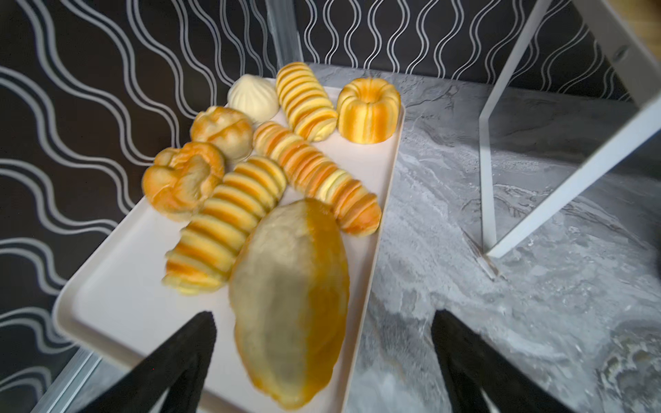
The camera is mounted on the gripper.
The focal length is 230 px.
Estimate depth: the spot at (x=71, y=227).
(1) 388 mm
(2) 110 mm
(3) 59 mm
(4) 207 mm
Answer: 4
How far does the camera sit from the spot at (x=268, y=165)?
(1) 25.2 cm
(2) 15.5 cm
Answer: 1
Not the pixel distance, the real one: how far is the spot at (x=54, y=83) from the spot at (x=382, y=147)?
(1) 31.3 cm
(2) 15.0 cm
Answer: 1
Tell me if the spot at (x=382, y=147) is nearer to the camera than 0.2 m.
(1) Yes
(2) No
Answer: 2
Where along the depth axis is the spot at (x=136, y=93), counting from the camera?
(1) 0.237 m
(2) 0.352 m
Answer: 1
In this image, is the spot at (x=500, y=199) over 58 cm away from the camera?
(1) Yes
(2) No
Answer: 2
